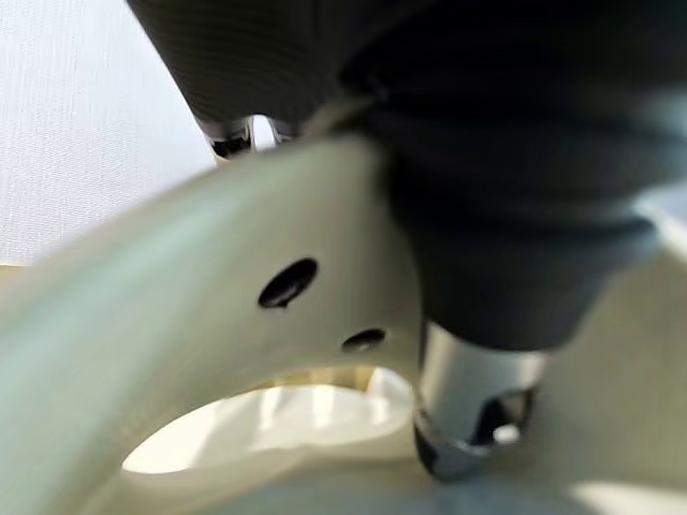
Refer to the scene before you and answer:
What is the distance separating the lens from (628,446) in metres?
0.082

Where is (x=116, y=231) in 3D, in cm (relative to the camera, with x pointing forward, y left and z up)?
(6.2, 4.3, 0.9)

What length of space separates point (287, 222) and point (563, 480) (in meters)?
0.097

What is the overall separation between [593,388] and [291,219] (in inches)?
3.55

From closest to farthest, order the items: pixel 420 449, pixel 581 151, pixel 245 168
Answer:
pixel 581 151
pixel 245 168
pixel 420 449

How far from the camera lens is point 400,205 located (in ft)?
0.185

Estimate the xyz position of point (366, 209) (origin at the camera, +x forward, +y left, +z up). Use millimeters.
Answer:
(61, -3, 13)

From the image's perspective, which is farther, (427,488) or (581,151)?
(427,488)

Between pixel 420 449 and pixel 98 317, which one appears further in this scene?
pixel 420 449

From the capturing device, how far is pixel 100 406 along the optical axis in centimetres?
5.8

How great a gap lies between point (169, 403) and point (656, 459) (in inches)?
4.40

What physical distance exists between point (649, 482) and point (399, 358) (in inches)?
2.59

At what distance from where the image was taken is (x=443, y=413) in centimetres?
7.1

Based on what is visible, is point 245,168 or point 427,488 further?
point 427,488

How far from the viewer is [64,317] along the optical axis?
5.0 centimetres

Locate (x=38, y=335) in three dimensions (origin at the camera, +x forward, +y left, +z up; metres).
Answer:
(0.048, 0.045, -0.008)

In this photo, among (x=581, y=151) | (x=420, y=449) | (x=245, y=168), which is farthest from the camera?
(x=420, y=449)

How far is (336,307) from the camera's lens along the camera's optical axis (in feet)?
0.248

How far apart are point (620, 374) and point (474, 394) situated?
0.170 ft

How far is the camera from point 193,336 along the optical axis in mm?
65

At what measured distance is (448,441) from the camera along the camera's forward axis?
0.077m

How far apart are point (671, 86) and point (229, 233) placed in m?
0.066

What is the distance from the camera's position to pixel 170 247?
6.2cm
